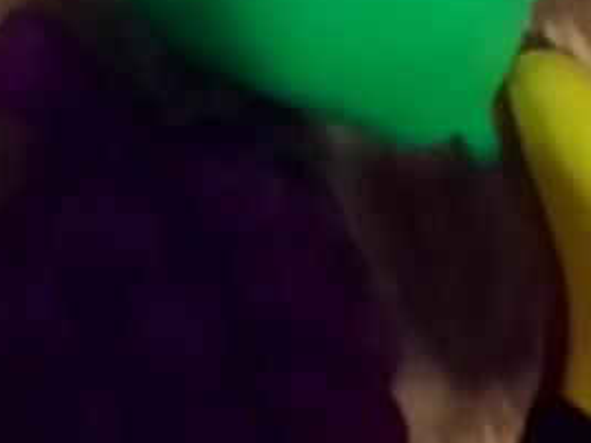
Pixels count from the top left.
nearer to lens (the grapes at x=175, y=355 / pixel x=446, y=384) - The grapes at x=175, y=355
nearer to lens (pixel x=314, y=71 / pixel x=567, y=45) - Pixel x=314, y=71
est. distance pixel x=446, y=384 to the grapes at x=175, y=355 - 3.1 inches
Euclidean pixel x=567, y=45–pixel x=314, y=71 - 2.7 inches
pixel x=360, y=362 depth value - 4.8 inches
